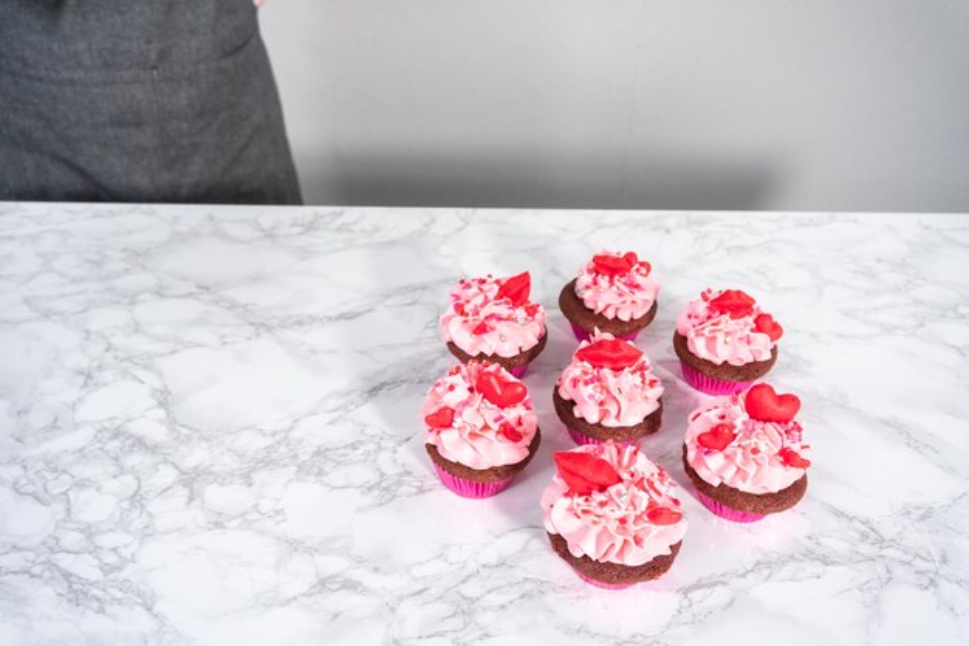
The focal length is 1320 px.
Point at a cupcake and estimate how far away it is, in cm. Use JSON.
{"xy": [612, 515], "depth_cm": 70.5}
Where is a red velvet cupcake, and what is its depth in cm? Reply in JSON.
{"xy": [609, 392], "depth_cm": 78.2}
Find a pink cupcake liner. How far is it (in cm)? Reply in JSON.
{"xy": [471, 485], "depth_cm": 76.3}
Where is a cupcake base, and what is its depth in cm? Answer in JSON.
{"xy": [613, 569], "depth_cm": 70.4}
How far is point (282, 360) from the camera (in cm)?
87.3
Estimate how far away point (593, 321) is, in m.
0.863
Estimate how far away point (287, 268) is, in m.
0.962
